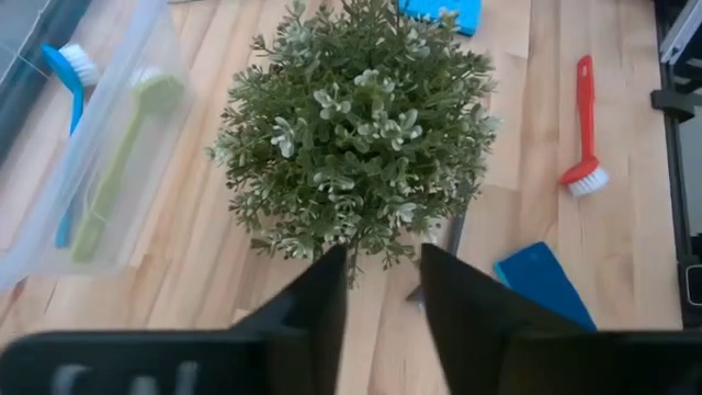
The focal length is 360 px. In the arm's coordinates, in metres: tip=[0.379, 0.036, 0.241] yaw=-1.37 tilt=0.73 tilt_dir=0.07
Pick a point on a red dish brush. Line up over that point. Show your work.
Red dish brush: at (586, 177)
Spot straight below the gripper: (334, 314)
Offset right in the image: about 0.270 m
Offset up in the image: about 0.143 m
Image right, in the arm's axes = (cos(yaw), sin(yaw)) = (cos(-1.37), sin(-1.37)) = (0.199, -0.980)
Image up, in the arm's axes = (-sin(yaw), cos(yaw)) = (0.980, 0.199)
Move = offset right * image right + offset up * image up = 0.270 * (0.199, -0.980) + 0.143 * (0.980, 0.199) = (0.194, -0.236) m
New position = tip + move = (0.379, 0.036) + (0.194, -0.236) = (0.573, -0.200) m
Distance to move = sqrt(0.194^2 + (-0.236)^2) = 0.306 m
Lined up before moving (within 0.02 m)? 0.306 >= 0.02, so no
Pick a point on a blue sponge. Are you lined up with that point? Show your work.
Blue sponge: at (530, 272)
Spot straight below the gripper: (334, 314)
Offset right in the image: about 0.202 m
Offset up in the image: about 0.043 m
Image right, in the arm's axes = (cos(yaw), sin(yaw)) = (cos(-1.37), sin(-1.37)) = (0.199, -0.980)
Image up, in the arm's axes = (-sin(yaw), cos(yaw)) = (0.980, 0.199)
Move = offset right * image right + offset up * image up = 0.202 * (0.199, -0.980) + 0.043 * (0.980, 0.199) = (0.082, -0.189) m
New position = tip + move = (0.379, 0.036) + (0.082, -0.189) = (0.461, -0.153) m
Distance to move = sqrt(0.082^2 + (-0.189)^2) = 0.206 m
Lined up (within 0.02 m)? 0.206 >= 0.02, so no
